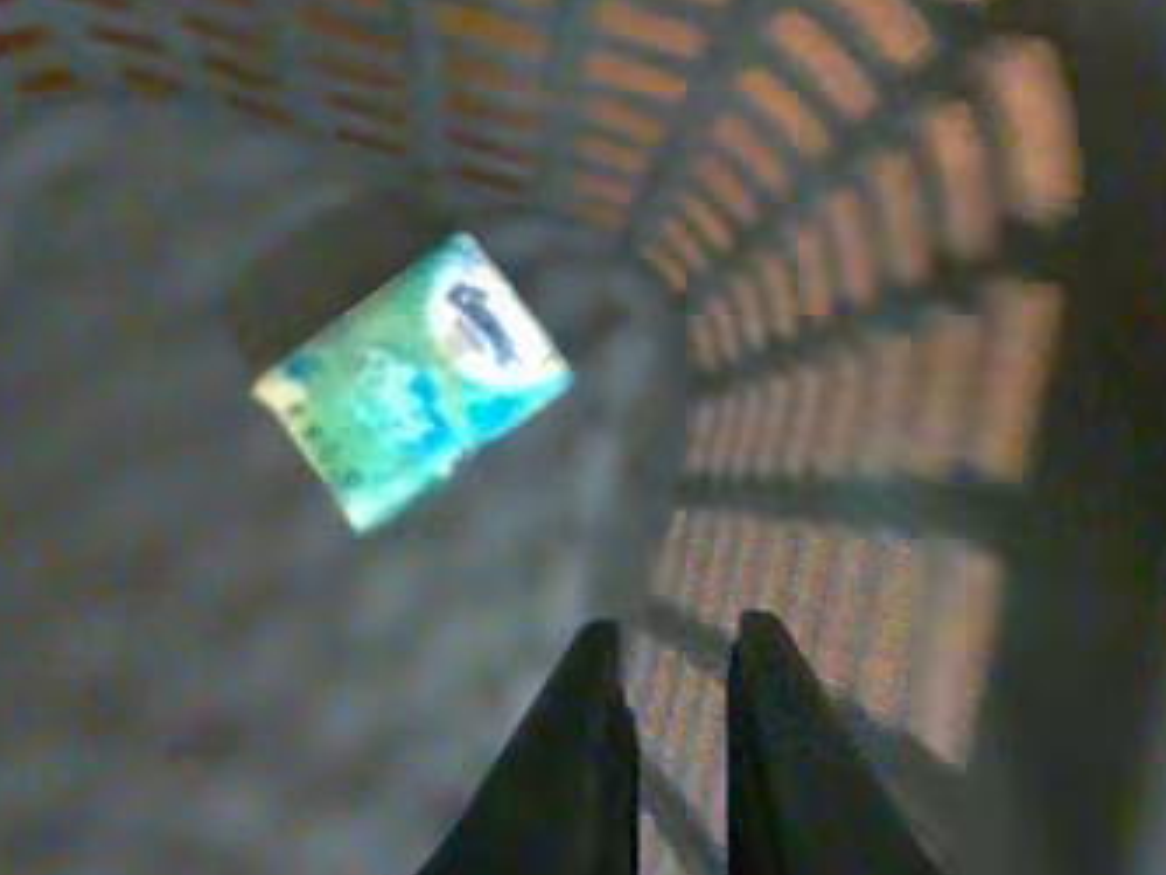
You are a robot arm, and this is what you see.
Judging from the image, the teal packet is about 7.1 centimeters long.
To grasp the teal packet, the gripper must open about 5.1 centimeters.
